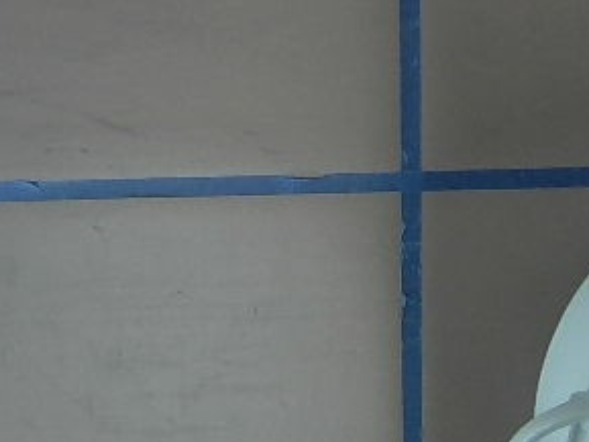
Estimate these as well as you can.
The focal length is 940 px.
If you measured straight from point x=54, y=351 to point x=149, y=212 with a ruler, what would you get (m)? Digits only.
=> 0.091
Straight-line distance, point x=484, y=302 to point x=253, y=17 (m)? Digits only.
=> 0.181
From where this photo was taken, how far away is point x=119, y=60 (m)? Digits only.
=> 0.465
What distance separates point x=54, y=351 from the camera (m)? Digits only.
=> 0.490
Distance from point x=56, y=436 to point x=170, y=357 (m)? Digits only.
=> 0.077
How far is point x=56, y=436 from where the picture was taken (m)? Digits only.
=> 0.497
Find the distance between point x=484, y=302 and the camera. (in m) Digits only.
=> 0.473
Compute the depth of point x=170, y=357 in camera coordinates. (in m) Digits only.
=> 0.487
